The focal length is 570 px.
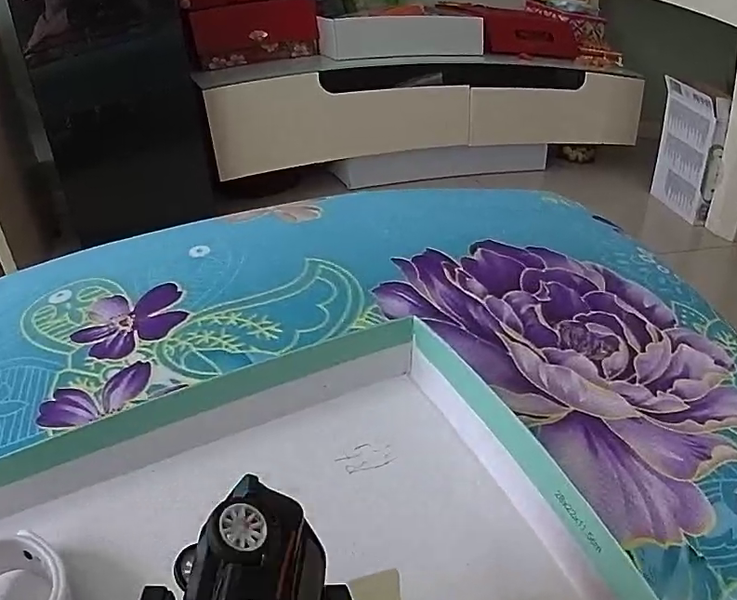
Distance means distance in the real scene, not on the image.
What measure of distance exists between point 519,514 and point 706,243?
1563 millimetres

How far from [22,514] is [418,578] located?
165 mm

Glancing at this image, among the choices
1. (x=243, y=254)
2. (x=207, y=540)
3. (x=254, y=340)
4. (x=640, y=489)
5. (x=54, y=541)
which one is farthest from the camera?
(x=243, y=254)

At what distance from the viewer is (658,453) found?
22.6 centimetres

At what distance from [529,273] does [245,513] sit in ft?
0.89

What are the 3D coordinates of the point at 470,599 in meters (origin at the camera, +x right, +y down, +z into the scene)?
(0.039, 0.098, 0.172)

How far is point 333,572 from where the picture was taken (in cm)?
18.1

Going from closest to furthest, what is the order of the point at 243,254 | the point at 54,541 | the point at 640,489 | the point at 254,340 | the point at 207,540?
1. the point at 207,540
2. the point at 54,541
3. the point at 640,489
4. the point at 254,340
5. the point at 243,254

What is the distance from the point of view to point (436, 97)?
4.493 ft

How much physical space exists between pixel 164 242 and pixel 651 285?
319mm

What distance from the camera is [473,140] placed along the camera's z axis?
1480 mm

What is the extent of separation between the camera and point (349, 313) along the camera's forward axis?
301 mm

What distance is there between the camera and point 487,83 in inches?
56.16

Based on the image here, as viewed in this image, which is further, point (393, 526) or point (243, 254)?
point (243, 254)

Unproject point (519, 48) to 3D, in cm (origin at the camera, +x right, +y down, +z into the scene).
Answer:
(44.9, -72.7, 147.9)

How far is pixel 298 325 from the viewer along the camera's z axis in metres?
0.29

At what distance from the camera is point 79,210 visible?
1.15 m

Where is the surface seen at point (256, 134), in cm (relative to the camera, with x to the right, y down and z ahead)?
(-23.3, -38.6, 125.6)

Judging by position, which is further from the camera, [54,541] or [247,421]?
[247,421]

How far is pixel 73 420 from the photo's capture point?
242 millimetres

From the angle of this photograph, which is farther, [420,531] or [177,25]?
[177,25]

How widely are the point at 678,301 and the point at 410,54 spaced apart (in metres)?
1.19

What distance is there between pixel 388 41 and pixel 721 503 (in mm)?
1322
